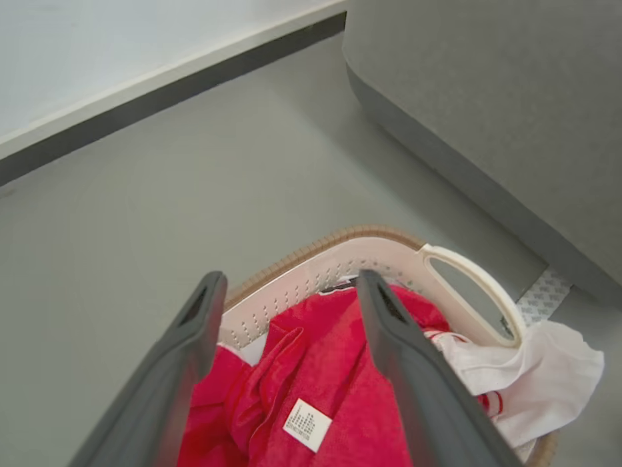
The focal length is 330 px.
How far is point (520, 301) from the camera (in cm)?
42.7
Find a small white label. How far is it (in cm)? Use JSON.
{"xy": [308, 423], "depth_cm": 25.8}
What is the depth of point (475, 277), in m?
0.259
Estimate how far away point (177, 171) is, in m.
0.535
